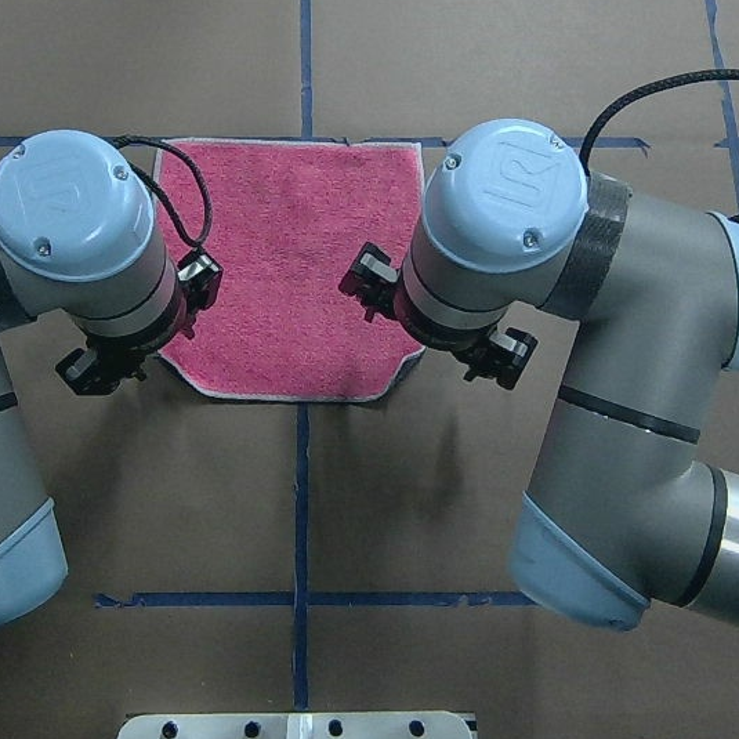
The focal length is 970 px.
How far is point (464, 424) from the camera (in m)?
0.81
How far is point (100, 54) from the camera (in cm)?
93.2
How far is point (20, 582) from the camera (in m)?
0.49
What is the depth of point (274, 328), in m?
0.83
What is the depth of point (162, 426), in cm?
80.3
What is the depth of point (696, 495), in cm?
48.4
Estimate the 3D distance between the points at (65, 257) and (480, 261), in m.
0.21
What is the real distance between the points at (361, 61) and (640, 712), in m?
0.60
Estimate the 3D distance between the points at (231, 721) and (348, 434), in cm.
23.2
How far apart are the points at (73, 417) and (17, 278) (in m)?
0.33
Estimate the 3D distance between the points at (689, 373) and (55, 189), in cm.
33.1
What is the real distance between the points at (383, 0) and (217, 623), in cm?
59.3
